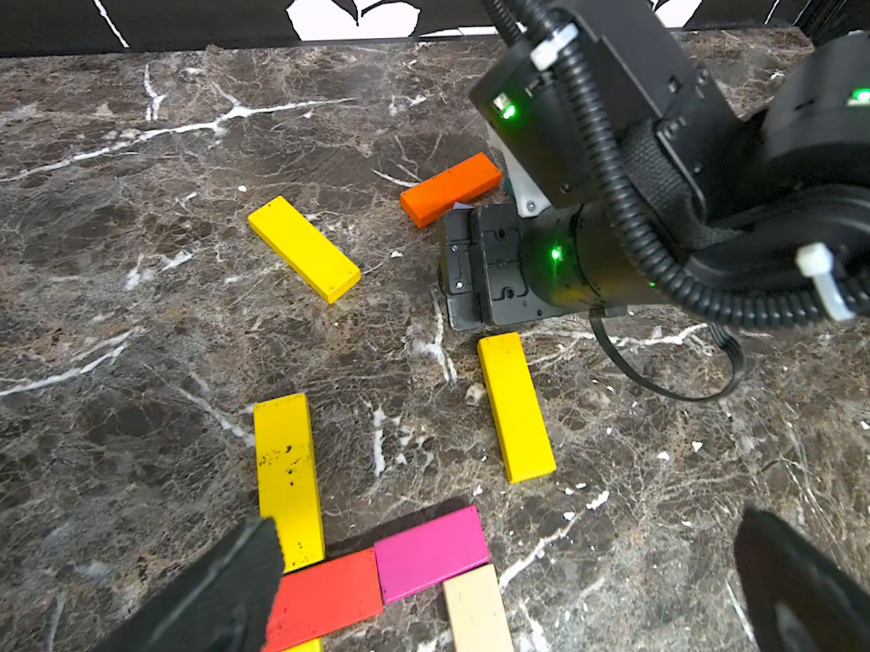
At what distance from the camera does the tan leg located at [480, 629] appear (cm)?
Roughly 25.0 centimetres
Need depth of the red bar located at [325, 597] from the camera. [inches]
Roughly 9.6 inches
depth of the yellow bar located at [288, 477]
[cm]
Roughly 27.0 centimetres
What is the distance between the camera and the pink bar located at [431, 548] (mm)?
Roughly 265 millimetres
